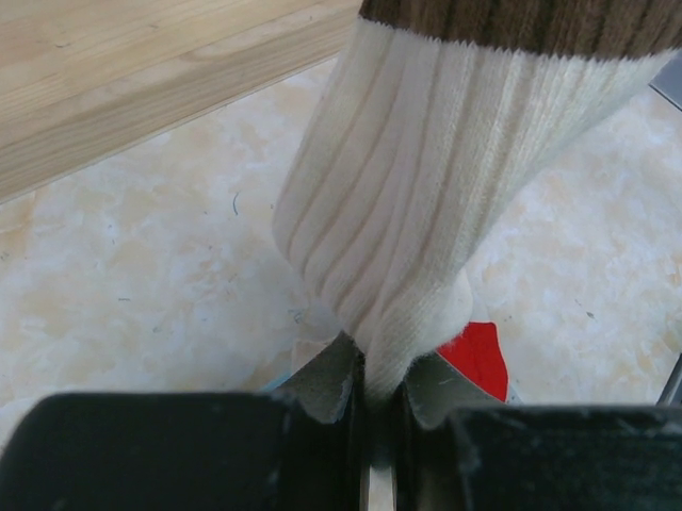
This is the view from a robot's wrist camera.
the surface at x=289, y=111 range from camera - 40.0 centimetres.
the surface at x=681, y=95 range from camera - 50.8 centimetres.
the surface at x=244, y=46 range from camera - 35.3 centimetres.
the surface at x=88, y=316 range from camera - 32.2 centimetres.
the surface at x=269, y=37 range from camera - 35.9 centimetres.
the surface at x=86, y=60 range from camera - 38.2 centimetres.
